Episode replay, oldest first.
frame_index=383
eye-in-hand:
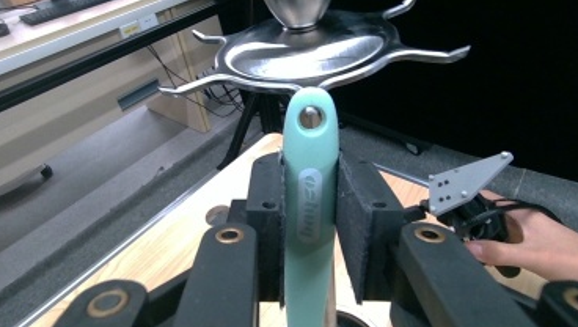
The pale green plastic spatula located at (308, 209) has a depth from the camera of 112mm.
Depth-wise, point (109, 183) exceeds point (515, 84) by 469mm.
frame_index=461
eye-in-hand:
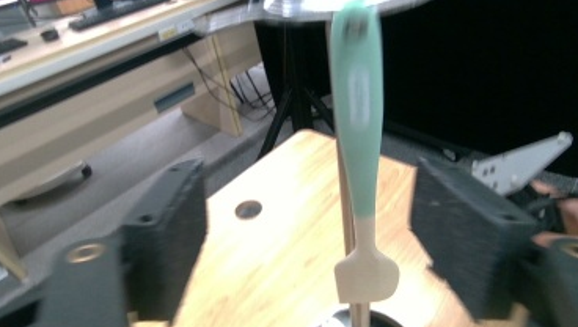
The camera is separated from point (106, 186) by 1765mm.
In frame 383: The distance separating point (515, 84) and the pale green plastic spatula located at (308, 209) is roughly 1388mm.
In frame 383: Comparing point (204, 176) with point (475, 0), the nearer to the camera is point (475, 0).
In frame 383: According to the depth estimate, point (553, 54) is 1093mm from the camera.
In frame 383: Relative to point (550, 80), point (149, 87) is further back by 436mm.
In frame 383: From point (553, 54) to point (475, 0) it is 293mm.
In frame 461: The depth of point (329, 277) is 472mm.
